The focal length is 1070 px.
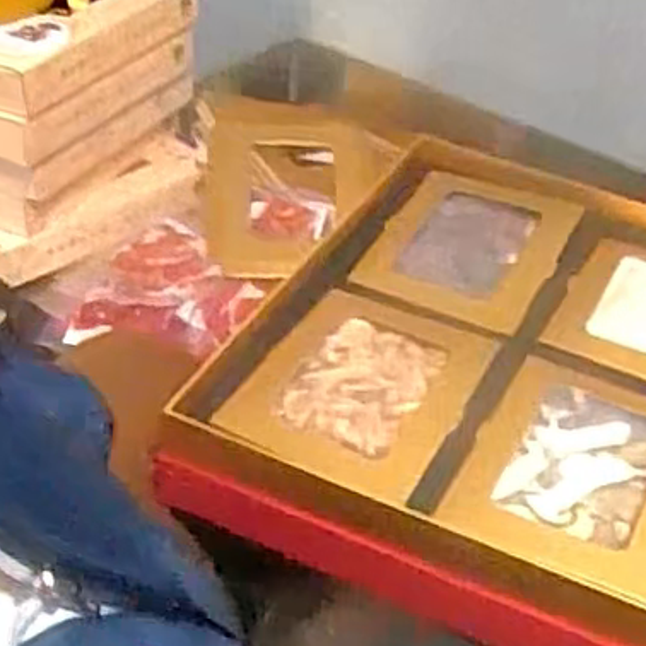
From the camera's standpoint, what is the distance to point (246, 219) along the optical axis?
1030 millimetres

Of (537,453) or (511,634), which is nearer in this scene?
(511,634)

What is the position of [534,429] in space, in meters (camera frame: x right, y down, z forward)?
(0.134, 0.068, 0.685)

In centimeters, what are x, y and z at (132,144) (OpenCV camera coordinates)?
(-18.2, -16.9, 103.8)

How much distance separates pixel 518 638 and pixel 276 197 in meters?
0.54

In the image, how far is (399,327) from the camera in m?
0.76

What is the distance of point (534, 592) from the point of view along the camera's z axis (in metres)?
0.58

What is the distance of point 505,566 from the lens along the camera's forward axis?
585 mm

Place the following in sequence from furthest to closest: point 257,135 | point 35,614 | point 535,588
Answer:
point 257,135 → point 535,588 → point 35,614

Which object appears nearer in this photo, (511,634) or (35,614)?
(35,614)

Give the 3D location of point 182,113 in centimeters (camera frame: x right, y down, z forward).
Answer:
(-14.3, -20.9, 110.1)

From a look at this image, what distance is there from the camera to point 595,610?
1.871 ft

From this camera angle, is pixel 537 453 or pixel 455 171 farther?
pixel 455 171

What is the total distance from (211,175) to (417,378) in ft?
1.41

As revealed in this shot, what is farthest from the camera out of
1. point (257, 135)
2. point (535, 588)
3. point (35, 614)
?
point (257, 135)

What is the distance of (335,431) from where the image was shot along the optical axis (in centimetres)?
66.5

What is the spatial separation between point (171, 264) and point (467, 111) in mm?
366

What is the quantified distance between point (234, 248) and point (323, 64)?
0.31 metres

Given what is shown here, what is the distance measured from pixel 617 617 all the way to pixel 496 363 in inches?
8.66

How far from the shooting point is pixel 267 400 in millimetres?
683

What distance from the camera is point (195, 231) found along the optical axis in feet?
3.36

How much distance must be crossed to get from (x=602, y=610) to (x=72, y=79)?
630mm

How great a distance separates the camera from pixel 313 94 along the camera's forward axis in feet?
4.08
